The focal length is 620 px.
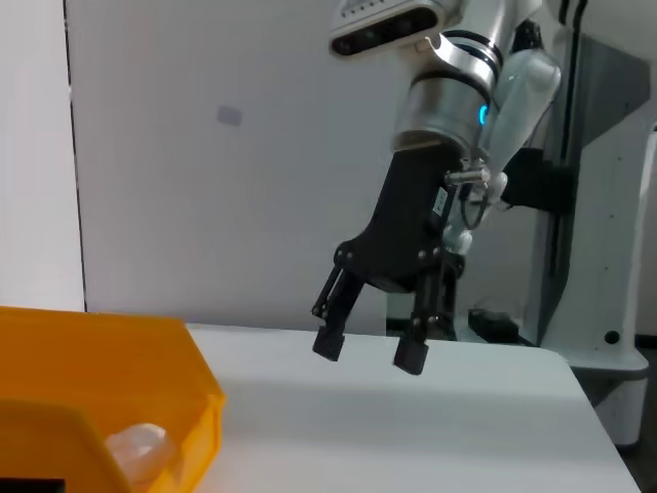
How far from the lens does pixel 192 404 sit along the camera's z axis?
456 mm

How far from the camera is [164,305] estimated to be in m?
0.83

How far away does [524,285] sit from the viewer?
2172mm

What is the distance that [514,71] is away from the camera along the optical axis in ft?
5.98

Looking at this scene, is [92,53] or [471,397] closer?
[471,397]

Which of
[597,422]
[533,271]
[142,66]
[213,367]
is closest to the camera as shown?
[597,422]

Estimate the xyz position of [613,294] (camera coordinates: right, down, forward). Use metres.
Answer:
(0.848, 0.132, 1.837)

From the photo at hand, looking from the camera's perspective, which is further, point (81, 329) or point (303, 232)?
point (303, 232)

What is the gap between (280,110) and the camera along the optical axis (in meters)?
0.76

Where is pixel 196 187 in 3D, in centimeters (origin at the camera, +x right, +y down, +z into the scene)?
(-15.8, -7.8, 79.0)

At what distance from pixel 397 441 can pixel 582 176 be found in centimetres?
151.2

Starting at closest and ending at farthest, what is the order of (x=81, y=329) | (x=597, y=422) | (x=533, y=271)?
(x=81, y=329)
(x=597, y=422)
(x=533, y=271)

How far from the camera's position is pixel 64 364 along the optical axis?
0.46m

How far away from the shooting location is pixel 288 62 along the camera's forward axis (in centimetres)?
74.4

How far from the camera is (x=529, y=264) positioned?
216.7cm

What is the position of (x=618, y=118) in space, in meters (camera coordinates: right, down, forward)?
(0.825, -0.362, 1.756)

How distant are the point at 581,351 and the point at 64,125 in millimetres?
1641

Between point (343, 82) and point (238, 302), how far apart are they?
30.9cm

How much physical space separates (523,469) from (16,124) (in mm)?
600

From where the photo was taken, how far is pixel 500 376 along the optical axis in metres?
0.66

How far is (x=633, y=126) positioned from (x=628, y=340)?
61.9cm

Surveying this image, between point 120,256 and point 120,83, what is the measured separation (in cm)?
21.8
